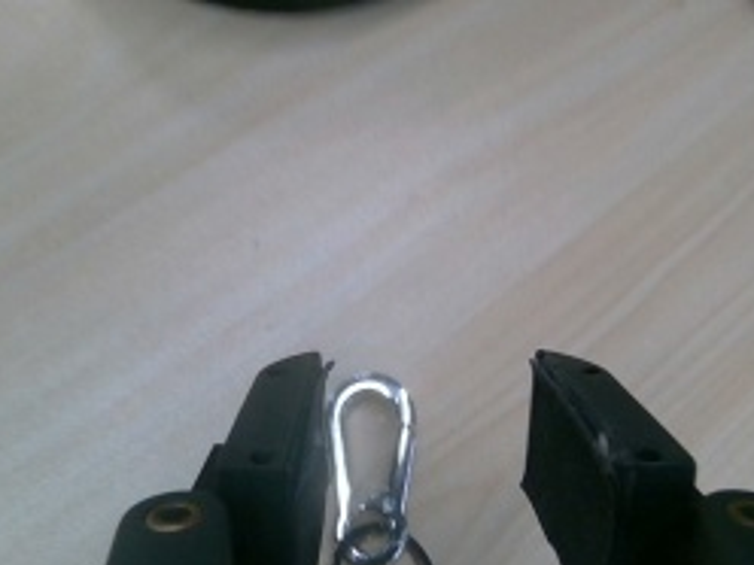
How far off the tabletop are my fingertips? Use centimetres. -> I'd estimate 6.2cm.
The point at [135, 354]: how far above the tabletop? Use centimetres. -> Its height is 0.0cm.
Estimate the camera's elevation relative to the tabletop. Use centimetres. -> The camera is at 17.1cm.
